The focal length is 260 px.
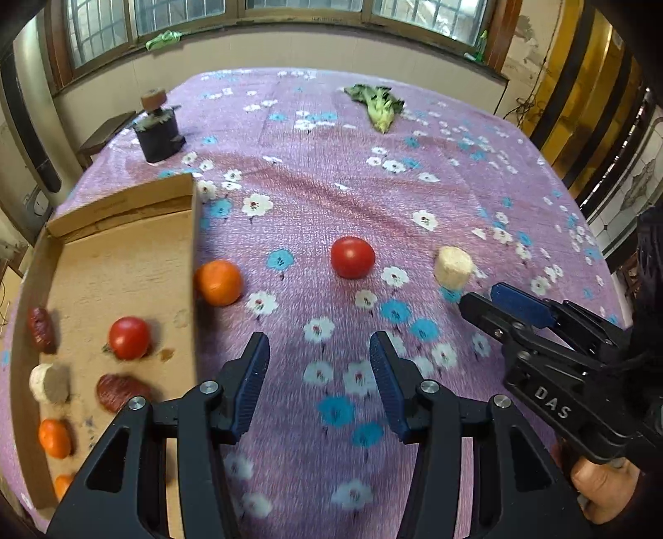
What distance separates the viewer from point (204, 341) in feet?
0.517

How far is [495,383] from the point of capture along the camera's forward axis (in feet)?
0.503

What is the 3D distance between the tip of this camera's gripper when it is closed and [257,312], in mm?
60

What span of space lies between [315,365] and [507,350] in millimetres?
116

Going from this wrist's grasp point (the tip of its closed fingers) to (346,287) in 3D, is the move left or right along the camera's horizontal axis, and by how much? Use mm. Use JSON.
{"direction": "right", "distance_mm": 21}

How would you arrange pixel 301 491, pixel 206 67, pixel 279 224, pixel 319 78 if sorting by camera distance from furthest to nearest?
pixel 206 67
pixel 319 78
pixel 279 224
pixel 301 491

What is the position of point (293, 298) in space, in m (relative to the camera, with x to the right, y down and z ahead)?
(-0.018, 0.019, 0.181)

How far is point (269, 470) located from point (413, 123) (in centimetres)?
47.5

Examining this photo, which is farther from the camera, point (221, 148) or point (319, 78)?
point (319, 78)

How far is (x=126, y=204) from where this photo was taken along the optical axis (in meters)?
0.185

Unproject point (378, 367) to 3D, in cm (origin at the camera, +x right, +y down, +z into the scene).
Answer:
(2.5, 4.1, 10.3)

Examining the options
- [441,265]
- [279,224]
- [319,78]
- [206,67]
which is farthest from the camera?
[206,67]

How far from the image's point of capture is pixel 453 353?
0.166m

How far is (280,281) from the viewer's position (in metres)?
0.187

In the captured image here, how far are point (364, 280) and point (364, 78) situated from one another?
54.0 centimetres

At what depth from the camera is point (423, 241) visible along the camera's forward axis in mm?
211

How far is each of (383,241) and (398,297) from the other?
5.3 centimetres

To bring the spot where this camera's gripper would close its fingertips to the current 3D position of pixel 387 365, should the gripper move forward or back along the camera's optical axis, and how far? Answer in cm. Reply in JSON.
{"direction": "back", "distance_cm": 3.9}

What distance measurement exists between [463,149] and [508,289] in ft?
0.967

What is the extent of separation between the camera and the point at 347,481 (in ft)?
0.386

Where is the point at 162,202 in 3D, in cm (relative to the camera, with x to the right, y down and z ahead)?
(-14.5, -6.5, 19.9)

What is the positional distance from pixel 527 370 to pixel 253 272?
0.601 feet

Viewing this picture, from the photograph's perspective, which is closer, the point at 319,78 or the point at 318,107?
the point at 318,107

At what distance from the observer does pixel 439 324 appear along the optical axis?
178 mm

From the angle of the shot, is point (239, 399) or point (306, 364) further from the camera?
point (306, 364)

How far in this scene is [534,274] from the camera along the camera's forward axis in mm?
207

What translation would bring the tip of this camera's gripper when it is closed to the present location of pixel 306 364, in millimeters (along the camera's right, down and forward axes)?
(-8, 25, 27)
